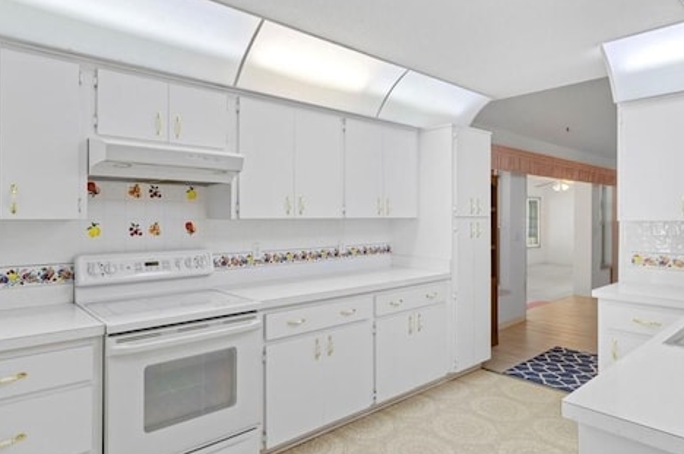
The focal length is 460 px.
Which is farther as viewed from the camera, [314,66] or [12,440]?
[314,66]

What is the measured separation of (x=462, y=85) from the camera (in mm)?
3969

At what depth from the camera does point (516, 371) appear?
4381 millimetres

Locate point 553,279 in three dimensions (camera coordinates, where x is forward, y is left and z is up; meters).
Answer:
(10.93, -4.85, -1.21)

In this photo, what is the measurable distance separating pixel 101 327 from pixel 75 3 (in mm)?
1630

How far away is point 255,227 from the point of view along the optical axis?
3.42 metres

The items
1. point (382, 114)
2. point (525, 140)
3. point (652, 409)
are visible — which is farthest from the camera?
point (525, 140)

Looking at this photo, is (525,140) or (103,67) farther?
(525,140)

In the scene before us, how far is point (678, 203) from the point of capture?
3.15 m

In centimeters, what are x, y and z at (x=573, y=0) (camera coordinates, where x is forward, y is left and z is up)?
(246, -120, 118)

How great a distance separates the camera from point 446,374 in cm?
405

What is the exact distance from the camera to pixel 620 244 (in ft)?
11.9

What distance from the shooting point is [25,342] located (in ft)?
6.22

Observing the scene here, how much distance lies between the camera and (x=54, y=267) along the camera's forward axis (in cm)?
252

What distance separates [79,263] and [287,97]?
5.67 feet

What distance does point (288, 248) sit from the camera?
3.64 meters

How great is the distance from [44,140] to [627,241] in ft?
12.7

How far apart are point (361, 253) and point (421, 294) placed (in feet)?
2.25

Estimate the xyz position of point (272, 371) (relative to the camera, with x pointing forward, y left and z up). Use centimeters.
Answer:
(277, 42, -87)

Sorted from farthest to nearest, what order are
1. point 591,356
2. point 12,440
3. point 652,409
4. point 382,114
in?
point 591,356 → point 382,114 → point 12,440 → point 652,409

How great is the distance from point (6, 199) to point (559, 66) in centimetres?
360

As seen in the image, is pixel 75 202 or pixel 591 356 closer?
pixel 75 202

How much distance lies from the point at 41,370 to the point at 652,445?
7.23 ft
